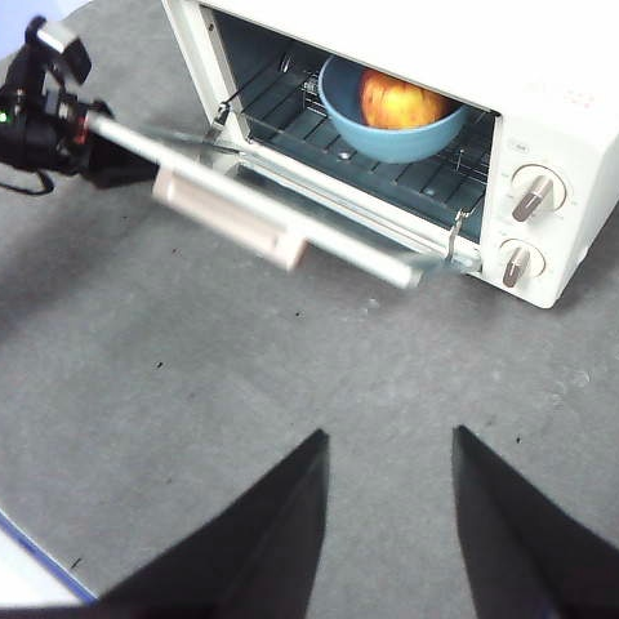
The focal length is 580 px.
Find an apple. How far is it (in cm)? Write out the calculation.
Location: (400, 98)
Edges: (360, 94), (437, 120)
Apparent span = sqrt((437 - 360)**2 + (120 - 94)**2) = 81 px
Physical span ~ 6.1 cm
Depth = focal length * physical span / apparent span = 580 * 6.1 / 81 = 43.7 cm
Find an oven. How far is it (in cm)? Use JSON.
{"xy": [571, 116], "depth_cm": 33.6}
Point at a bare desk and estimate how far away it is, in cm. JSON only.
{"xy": [391, 374], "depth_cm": 47.9}
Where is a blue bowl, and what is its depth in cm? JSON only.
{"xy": [396, 143], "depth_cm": 42.1}
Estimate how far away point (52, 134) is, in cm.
45.3
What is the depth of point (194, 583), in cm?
7.0
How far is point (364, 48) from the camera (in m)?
0.38
